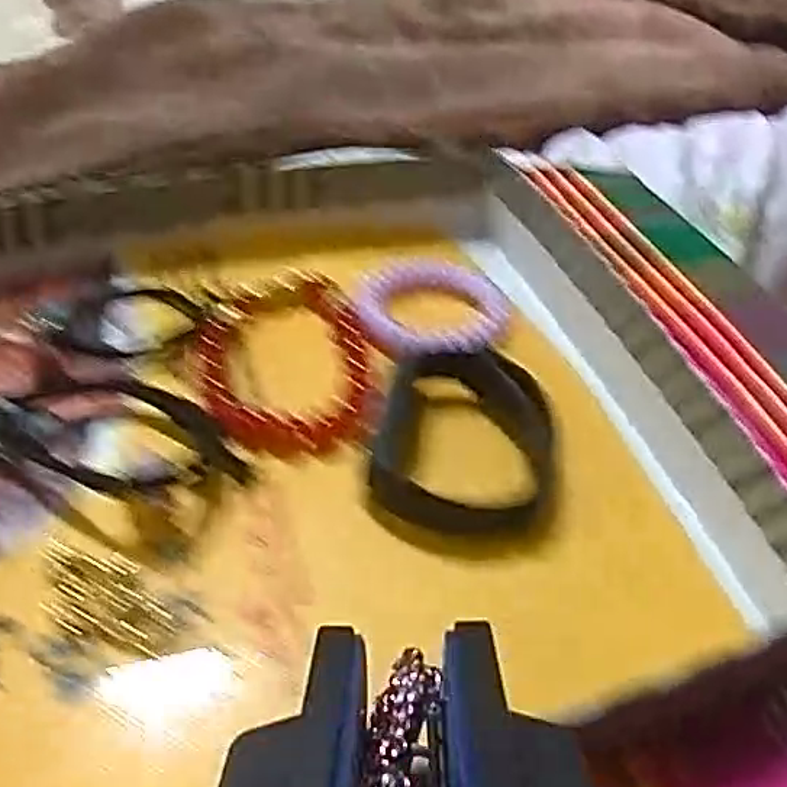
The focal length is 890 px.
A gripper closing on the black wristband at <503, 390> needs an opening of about 0.054m.
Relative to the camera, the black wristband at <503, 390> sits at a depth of 0.271m.
